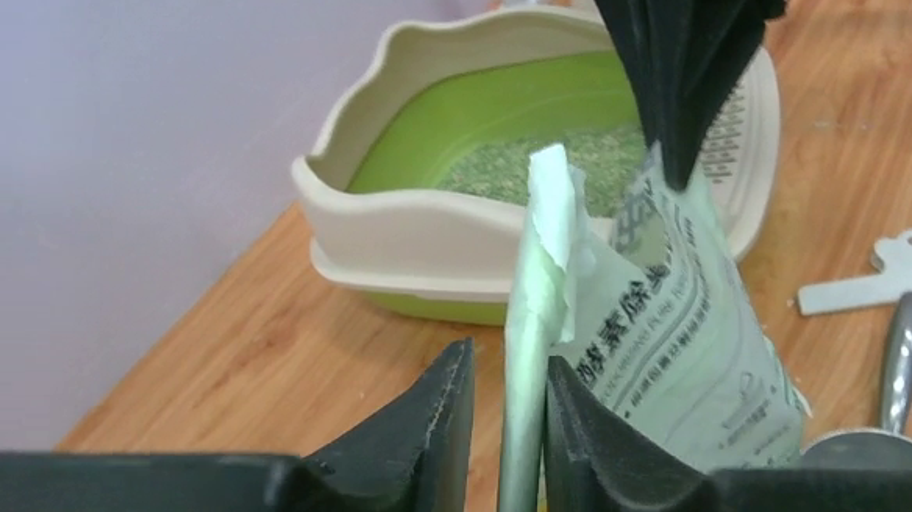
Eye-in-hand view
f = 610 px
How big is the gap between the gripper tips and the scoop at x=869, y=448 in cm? 25.7cm
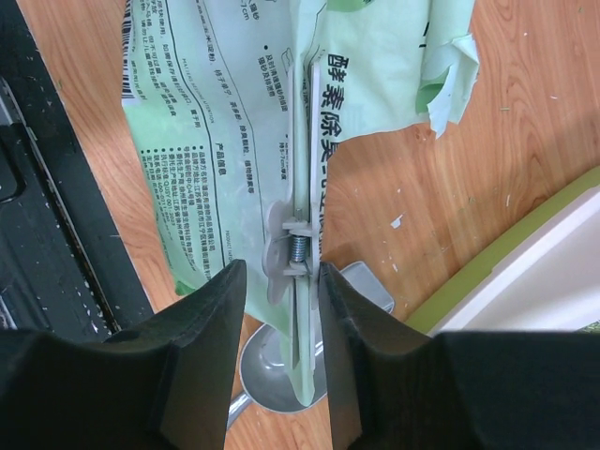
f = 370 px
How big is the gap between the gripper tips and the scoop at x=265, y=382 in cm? 19.5cm
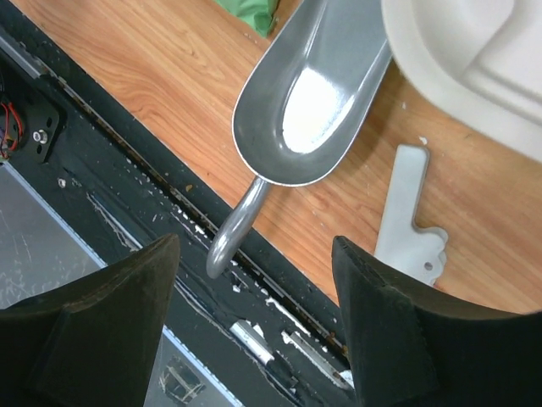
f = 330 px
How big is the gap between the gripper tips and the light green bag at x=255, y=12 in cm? 16.6cm
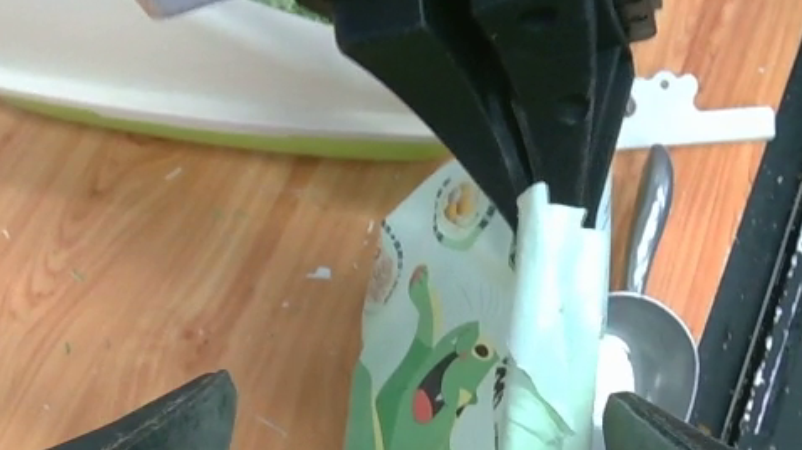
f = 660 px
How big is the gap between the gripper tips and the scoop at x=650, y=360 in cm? 26.1cm
